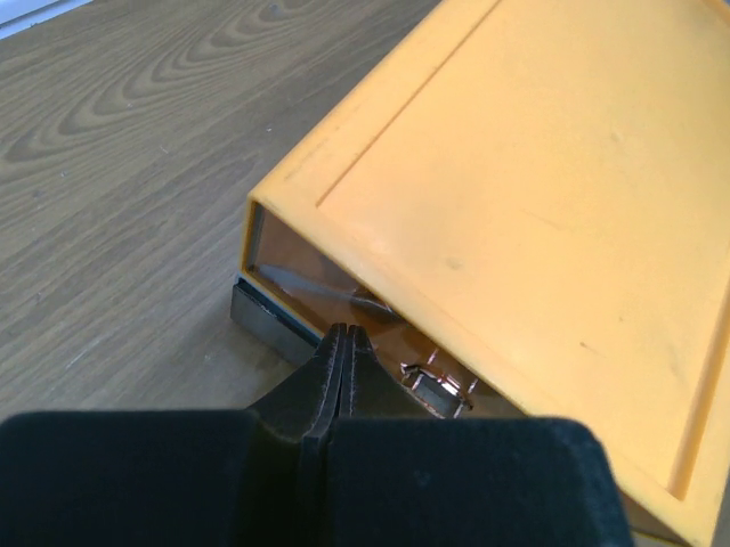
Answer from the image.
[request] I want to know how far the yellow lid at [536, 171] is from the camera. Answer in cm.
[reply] Around 14.9 cm.
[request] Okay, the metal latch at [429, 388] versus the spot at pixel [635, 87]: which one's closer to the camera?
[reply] Looks like the metal latch at [429, 388].
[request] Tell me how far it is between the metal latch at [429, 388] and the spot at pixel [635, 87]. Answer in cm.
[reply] Around 14.8 cm.
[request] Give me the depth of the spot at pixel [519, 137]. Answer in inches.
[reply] 5.9 in, roughly.
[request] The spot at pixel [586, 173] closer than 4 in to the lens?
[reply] No.
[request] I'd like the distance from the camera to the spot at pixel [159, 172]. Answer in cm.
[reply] It's 25.4 cm away.
